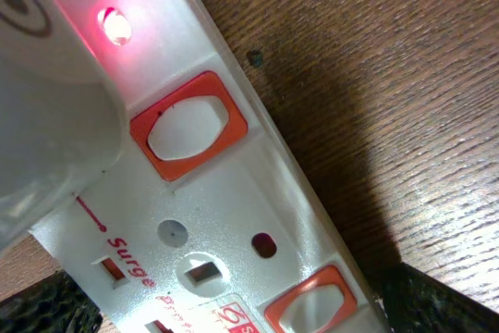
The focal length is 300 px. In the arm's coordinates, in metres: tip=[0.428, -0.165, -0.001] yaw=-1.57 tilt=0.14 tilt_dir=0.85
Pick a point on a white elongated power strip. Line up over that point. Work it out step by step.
White elongated power strip: pixel (197, 243)
Going straight down, the gripper lands at: (246, 275)
Error right in the image: about -0.009 m
Error up in the image: about 0.024 m
Image right, in the arm's axes = (cos(yaw), sin(yaw)) = (cos(-1.57), sin(-1.57)) = (0.001, -1.000)
Image up, in the arm's axes = (-sin(yaw), cos(yaw)) = (1.000, 0.001)
Move = error right * image right + error up * image up = -0.009 * (0.001, -1.000) + 0.024 * (1.000, 0.001) = (0.024, 0.009) m
New position = tip + move = (0.428, -0.165) + (0.024, 0.009) = (0.452, -0.156) m
Distance to move = sqrt(0.024^2 + 0.009^2) = 0.026 m
Lined up before moving (within 0.02 m)? 0.026 >= 0.02, so no
